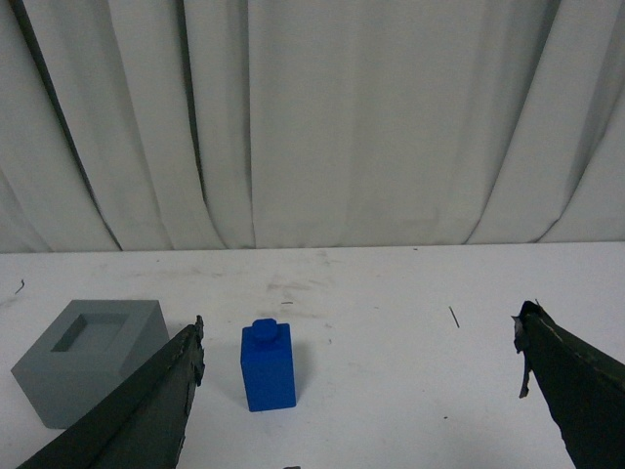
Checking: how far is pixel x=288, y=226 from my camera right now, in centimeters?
About 59.0 centimeters.

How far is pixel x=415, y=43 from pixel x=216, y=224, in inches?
About 14.1 inches.

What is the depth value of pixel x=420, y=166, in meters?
About 0.535 meters.

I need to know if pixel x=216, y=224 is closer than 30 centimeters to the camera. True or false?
False.

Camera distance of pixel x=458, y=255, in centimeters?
About 60.3 centimeters.

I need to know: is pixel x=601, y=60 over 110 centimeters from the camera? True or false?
False.

